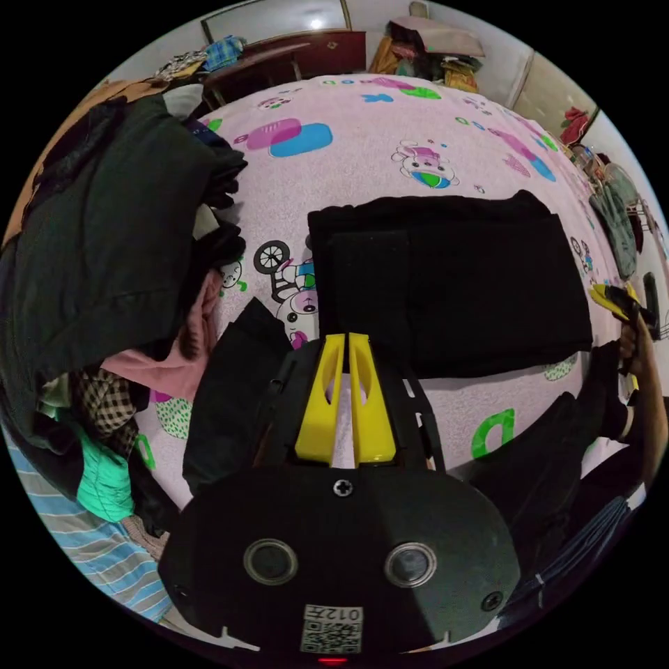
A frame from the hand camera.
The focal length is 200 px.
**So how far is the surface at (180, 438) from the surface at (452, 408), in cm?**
Around 50.1 centimeters.

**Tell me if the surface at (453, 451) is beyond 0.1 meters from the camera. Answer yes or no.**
Yes.

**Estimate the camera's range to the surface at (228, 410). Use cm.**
Its depth is about 22.2 centimeters.

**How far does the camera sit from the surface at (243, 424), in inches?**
Maybe 8.5 inches.

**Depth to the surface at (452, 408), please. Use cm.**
Approximately 25.6 centimeters.

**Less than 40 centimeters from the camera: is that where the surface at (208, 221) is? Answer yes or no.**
Yes.

